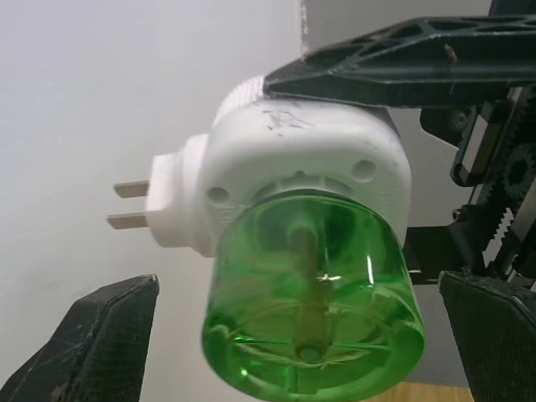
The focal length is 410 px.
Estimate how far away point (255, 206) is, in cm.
9.7
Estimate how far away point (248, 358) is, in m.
0.092
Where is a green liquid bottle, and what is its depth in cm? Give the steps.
Position in the image: (314, 322)
Edge pixels: (210, 298), (413, 298)
Size in pixels = 413 − 210 = 203 px
Real size ≈ 4.4 cm
Distance from the camera = focal length × real size / size in pixels = 410 × 4.4 / 203 = 8.9 cm
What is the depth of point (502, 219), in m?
0.133
